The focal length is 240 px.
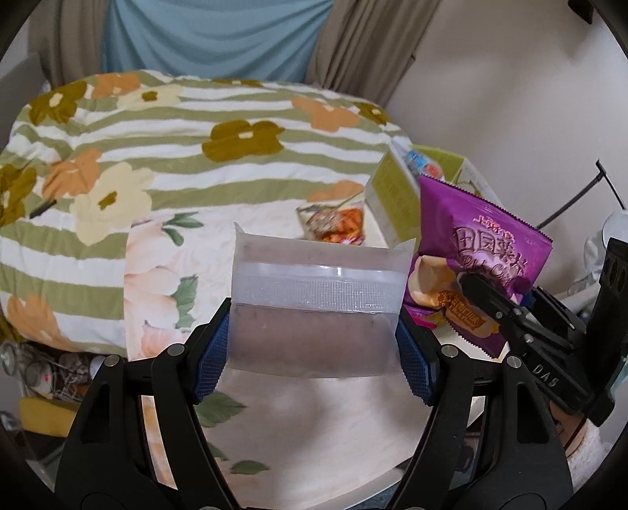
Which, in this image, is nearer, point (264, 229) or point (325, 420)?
point (325, 420)

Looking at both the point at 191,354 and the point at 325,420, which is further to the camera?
the point at 325,420

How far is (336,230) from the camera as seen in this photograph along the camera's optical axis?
0.287m

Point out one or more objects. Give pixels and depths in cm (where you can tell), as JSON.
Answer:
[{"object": "clear pouch", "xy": [317, 305]}, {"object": "bed", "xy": [157, 156], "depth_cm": 57.3}]

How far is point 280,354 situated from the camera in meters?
0.092

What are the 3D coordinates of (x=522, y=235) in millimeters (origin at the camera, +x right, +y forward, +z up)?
(135, 115, 3)

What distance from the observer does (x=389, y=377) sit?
277 mm

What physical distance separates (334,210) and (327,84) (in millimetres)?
1271

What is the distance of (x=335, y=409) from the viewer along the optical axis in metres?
0.239

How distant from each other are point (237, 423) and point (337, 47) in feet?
4.921

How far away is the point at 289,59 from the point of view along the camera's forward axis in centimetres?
115.4

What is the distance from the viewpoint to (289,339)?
0.302 feet

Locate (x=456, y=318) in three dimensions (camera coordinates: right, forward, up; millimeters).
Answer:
(102, 148, -56)

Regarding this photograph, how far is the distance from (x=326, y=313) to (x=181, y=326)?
0.226 m

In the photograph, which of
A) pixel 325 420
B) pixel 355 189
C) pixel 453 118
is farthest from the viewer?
pixel 453 118

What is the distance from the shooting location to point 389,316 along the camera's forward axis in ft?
0.303

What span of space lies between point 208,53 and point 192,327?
1.422 meters

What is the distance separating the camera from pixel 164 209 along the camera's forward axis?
0.507 meters
